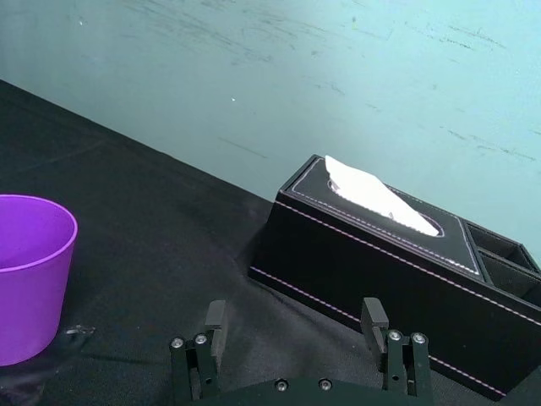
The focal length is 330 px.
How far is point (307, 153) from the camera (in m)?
0.676
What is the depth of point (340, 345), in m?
0.276
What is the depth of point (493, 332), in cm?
25.3
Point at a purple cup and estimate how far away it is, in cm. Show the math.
Position in the image: (38, 228)
Edges: (38, 198), (38, 353)
Apparent size = 353 − 198 = 155 px
True size ≈ 9.2 cm
Distance from the camera = focal length × true size / apparent size = 330 × 9.2 / 155 = 19.6 cm
